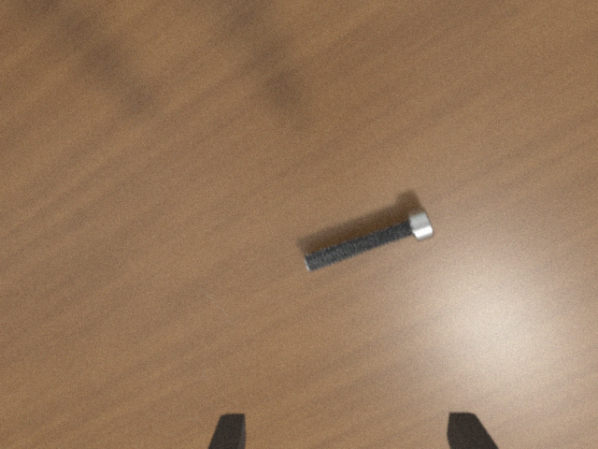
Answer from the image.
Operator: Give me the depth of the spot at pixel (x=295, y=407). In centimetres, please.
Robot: 21.6 cm
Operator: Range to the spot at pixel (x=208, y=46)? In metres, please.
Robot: 0.166 m
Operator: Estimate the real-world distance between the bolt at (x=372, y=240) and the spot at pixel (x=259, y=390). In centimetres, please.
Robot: 9.2 cm
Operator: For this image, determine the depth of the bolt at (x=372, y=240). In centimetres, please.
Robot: 17.7 cm
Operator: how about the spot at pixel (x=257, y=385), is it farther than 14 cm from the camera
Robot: yes
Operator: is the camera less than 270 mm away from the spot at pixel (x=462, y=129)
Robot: yes
